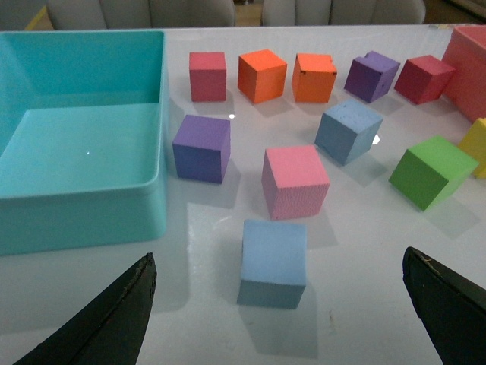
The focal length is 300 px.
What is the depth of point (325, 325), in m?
0.284
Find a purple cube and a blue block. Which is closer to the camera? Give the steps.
Purple cube: at (201, 144), depth ~ 34.9 cm
Blue block: at (274, 277), depth ~ 25.0 cm
Depths: 25.0 < 34.9
Closer to the camera: blue block
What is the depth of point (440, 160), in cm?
35.5
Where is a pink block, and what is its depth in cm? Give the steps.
Position in the image: (294, 175)
Endpoints: (292, 147), (298, 217)
Size in the image = sqrt((298 - 292)**2 + (217 - 147)**2) = 70 px
Actual size ~ 8.2 cm
Depth = focal length * actual size / size in the image = 300 * 8.2 / 70 = 35.1 cm
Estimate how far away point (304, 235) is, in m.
0.275
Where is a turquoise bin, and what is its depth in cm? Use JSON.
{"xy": [73, 129], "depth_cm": 45.1}
